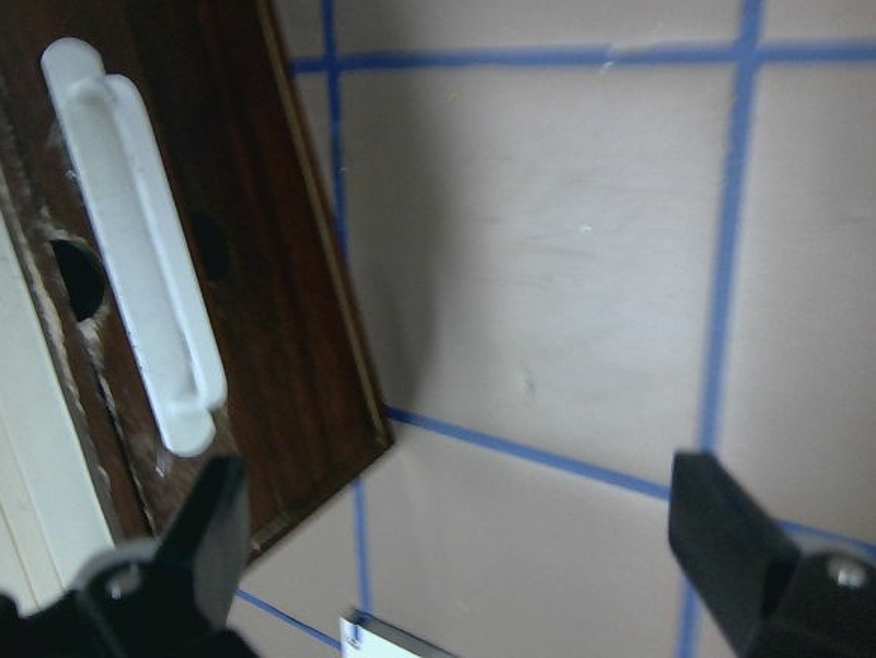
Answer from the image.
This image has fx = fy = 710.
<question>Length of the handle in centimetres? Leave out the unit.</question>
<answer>20.7</answer>
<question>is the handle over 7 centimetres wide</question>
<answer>nope</answer>
